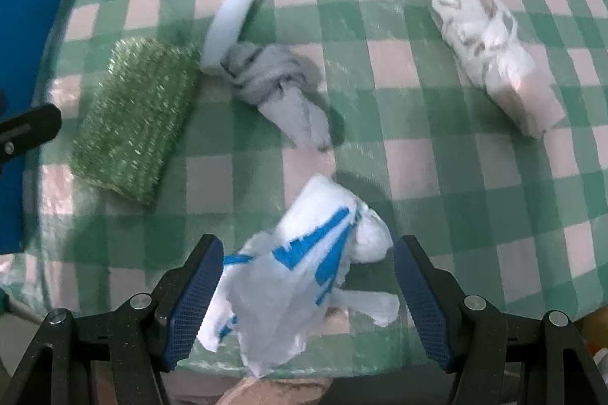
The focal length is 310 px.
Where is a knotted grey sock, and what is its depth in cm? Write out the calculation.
Pixel: (265, 77)
Edges: (258, 109), (308, 80)
Span in the image = √((308 − 258)² + (109 − 80)²) = 58 px
Real span ≈ 3.1 cm
Depth = focal length × real span / span in the image = 310 × 3.1 / 58 = 16.6 cm
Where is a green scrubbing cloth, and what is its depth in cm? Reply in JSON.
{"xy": [131, 126], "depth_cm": 17.0}
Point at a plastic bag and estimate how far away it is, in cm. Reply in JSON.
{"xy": [276, 292], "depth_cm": 10.8}
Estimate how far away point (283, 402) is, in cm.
24.1
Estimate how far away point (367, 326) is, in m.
0.141
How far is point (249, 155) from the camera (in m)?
0.178
